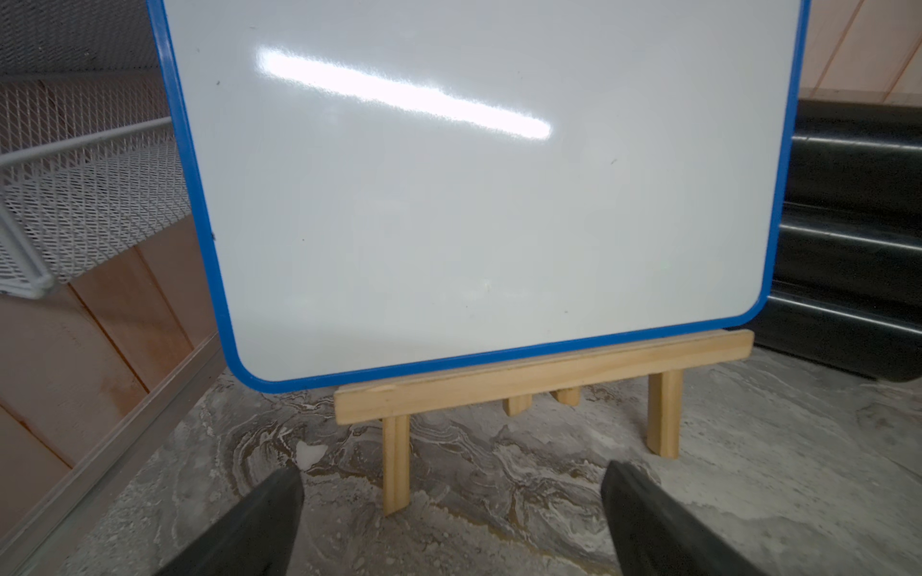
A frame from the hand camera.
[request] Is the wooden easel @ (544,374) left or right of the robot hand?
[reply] Right.
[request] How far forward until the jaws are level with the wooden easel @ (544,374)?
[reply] 6.1 cm.
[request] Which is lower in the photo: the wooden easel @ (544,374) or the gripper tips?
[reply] The gripper tips.
